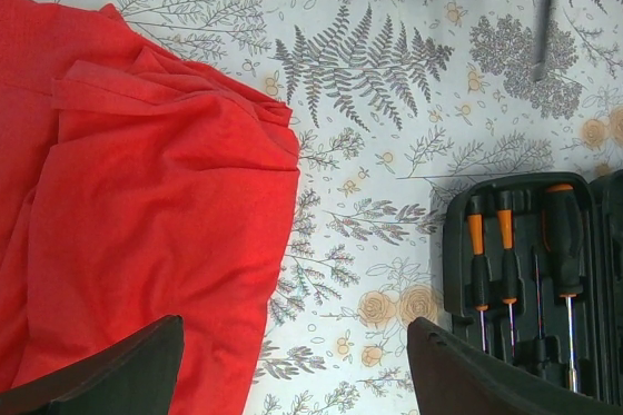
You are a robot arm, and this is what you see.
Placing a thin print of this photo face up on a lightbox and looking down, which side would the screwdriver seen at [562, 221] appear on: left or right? right
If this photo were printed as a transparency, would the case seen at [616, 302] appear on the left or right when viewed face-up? right
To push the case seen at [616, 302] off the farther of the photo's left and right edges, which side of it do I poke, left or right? right
